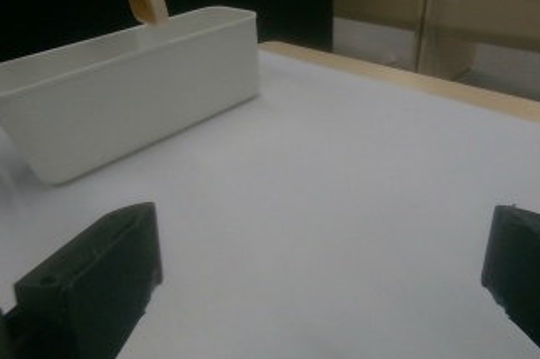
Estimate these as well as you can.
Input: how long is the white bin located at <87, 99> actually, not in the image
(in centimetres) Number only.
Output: 25.6
